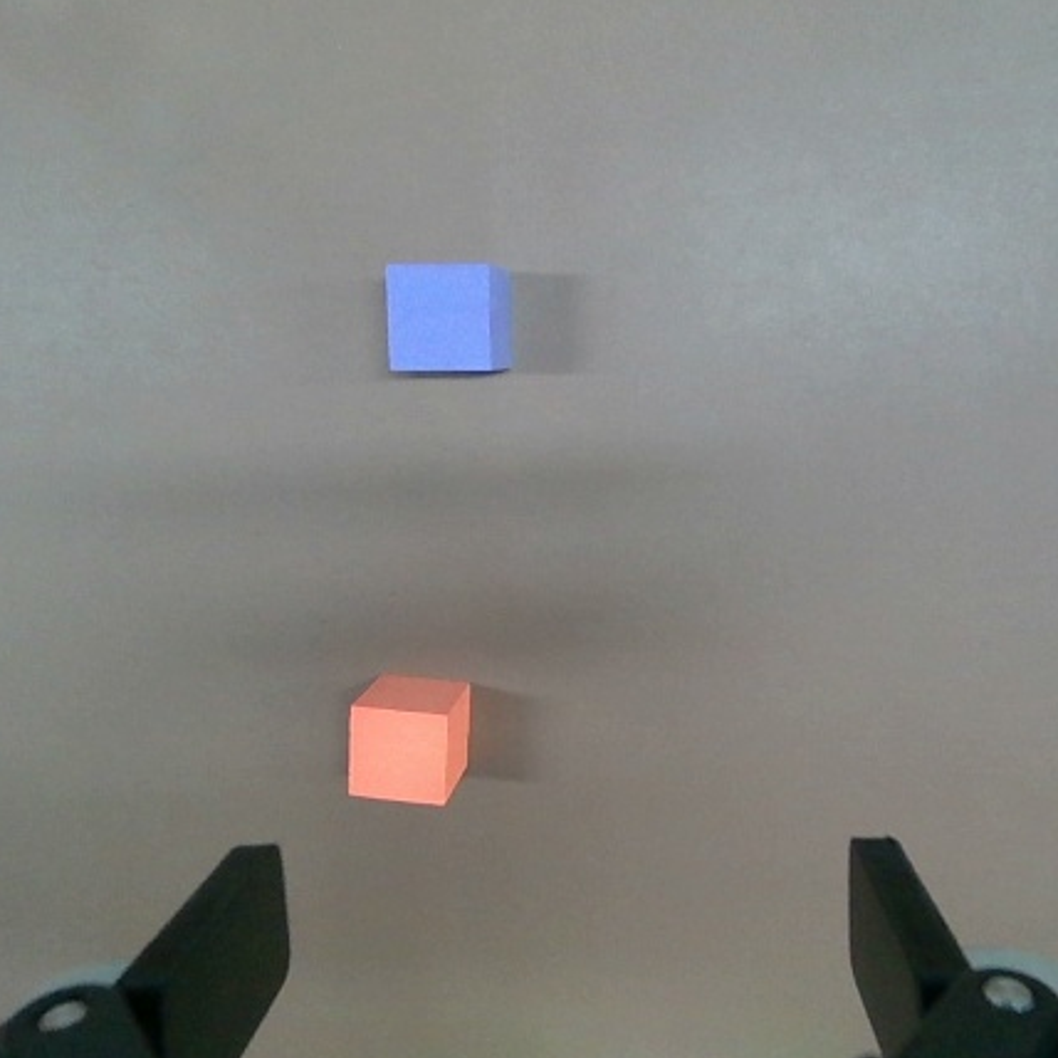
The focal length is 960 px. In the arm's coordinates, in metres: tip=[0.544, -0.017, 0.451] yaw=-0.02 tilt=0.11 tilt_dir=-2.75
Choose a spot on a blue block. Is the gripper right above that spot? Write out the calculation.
Blue block: at (446, 307)
Going straight down, the gripper lands at: (677, 489)
Gap right in the picture ≈ -0.126 m
Gap up in the picture ≈ 0.111 m
Picture right, in the arm's axes = (cos(yaw), sin(yaw)) = (cos(-0.02), sin(-0.02)) = (1.000, -0.020)
Picture up, in the arm's axes = (-sin(yaw), cos(yaw)) = (0.020, 1.000)
Move = gap right × picture right + gap up × picture up = -0.126 × (1.000, -0.020) + 0.111 × (0.020, 1.000) = (-0.124, 0.114) m
New position = tip + move = (0.544, -0.017) + (-0.124, 0.114) = (0.420, 0.097) m
Distance to move = √((-0.124)² + 0.114²) = 0.168 m
Lined up (within 0.02 m)? 0.168 ≥ 0.02, so no
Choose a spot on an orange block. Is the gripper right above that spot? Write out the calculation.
Orange block: at (409, 720)
Going straight down, the gripper lands at: (677, 489)
Gap right in the picture ≈ -0.162 m
Gap up in the picture ≈ -0.136 m
Picture right, in the arm's axes = (cos(yaw), sin(yaw)) = (cos(-0.02), sin(-0.02)) = (1.000, -0.020)
Picture up, in the arm's axes = (-sin(yaw), cos(yaw)) = (0.020, 1.000)
Move = gap right × picture right + gap up × picture up = -0.162 × (1.000, -0.020) + (-0.136) × (0.020, 1.000) = (-0.165, -0.133) m
New position = tip + move = (0.544, -0.017) + (-0.165, -0.133) = (0.379, -0.150) m
Distance to move = √((-0.165)² + (-0.133)²) = 0.212 m
Lined up (within 0.02 m)? 0.212 ≥ 0.02, so no
